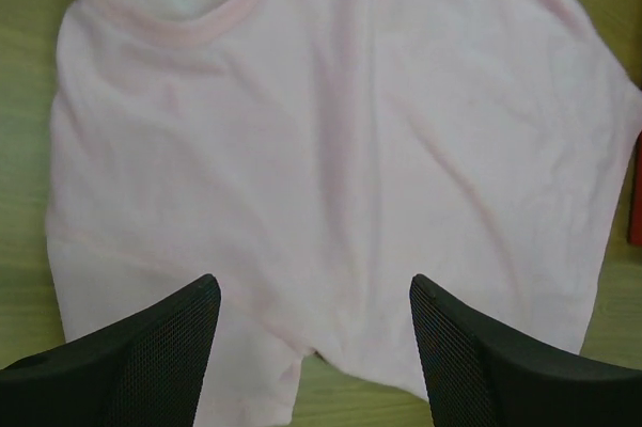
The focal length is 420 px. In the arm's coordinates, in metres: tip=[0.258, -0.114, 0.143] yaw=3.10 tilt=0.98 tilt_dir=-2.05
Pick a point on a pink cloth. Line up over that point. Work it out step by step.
Pink cloth: pixel (323, 139)
Going straight down, the gripper lands at: (207, 258)
Gap right in the picture ≈ 0.083 m
Gap up in the picture ≈ 0.083 m
Picture right, in the arm's axes = (cos(yaw), sin(yaw)) = (cos(3.10), sin(3.10)) = (-0.999, 0.042)
Picture up, in the arm's axes = (-sin(yaw), cos(yaw)) = (-0.042, -0.999)
Move = gap right * picture right + gap up * picture up = 0.083 * (-0.999, 0.042) + 0.083 * (-0.042, -0.999) = (-0.086, -0.079) m
New position = tip + move = (0.258, -0.114) + (-0.086, -0.079) = (0.172, -0.193) m
Distance to move = sqrt((-0.086)^2 + (-0.079)^2) = 0.117 m
Lined up to begin with (within 0.02 m)? 0.117 >= 0.02, so no
